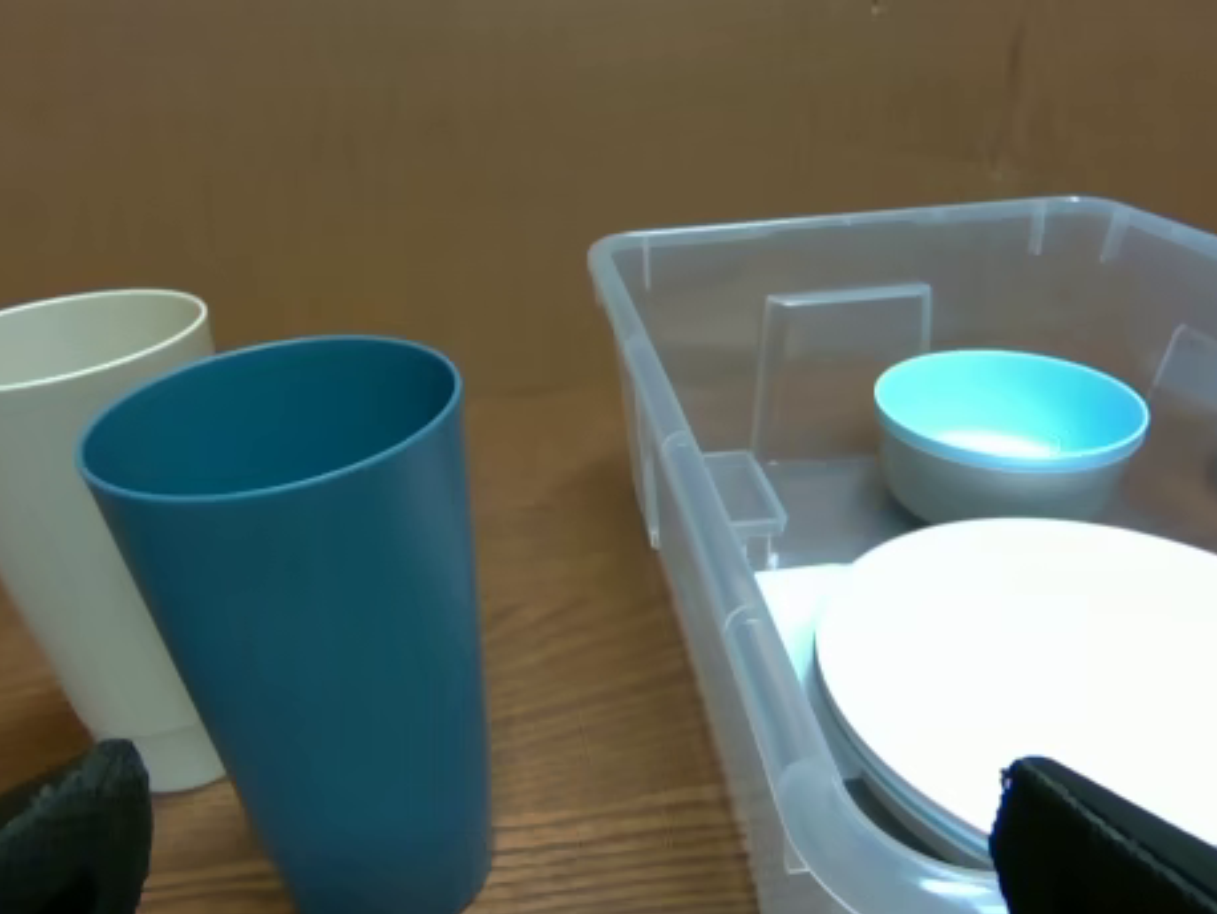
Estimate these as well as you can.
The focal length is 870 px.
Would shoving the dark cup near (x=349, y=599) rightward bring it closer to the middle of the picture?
yes
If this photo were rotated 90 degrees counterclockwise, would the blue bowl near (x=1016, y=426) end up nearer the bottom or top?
top
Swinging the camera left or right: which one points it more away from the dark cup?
right
